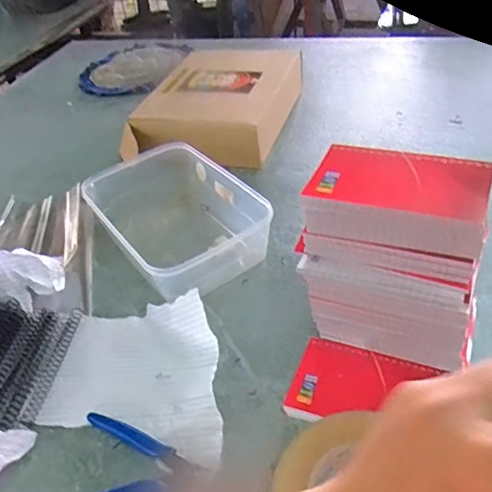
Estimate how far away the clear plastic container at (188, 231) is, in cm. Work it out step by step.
Opposite edges: (141, 153), (233, 279)
True span ≈ 19.3 cm
Span in the image = √((233 − 141)² + (279 − 153)²) = 156 px
Focal length ≈ 520 px
Distance from the camera = focal length × true span / span in the image = 520 × 19.3 / 156 = 64.3 cm
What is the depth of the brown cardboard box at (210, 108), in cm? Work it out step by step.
Opposite edges: (130, 114), (290, 113)
True span ≈ 26.7 cm
Span in the image = √((290 − 130)² + (114 − 113)²) = 160 px
Distance from the camera = focal length × true span / span in the image = 520 × 26.7 / 160 = 86.8 cm
